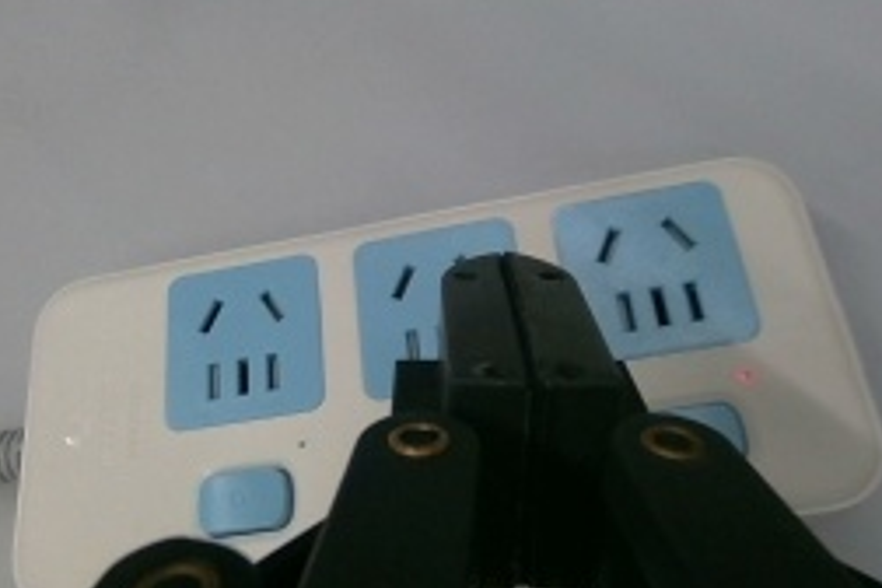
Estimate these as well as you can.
* **range to the power strip:** 6 inches
* **depth at the blue button at [246, 498]:** 6 inches
